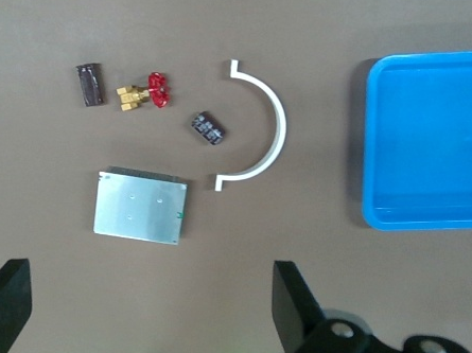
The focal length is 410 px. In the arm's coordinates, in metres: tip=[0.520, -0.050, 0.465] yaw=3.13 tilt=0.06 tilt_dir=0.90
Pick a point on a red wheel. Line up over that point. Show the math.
Red wheel: at (158, 89)
Where the gripper would land: (181, 127)
Offset right in the picture ≈ -0.032 m
Offset up in the picture ≈ 0.061 m
Picture right, in the arm's axes = (cos(yaw), sin(yaw)) = (cos(3.13), sin(3.13)) = (-1.000, 0.012)
Picture up, in the arm's axes = (-sin(yaw), cos(yaw)) = (-0.012, -1.000)
Move = offset right × picture right + offset up × picture up = -0.032 × (-1.000, 0.012) + 0.061 × (-0.012, -1.000) = (0.031, -0.061) m
New position = tip + move = (0.520, -0.050) + (0.031, -0.061) = (0.551, -0.111) m
Length of the move = √(0.031² + (-0.061)²) = 0.068 m
Lined up before the move (within 0.02 m)? 0.068 ≥ 0.02, so no
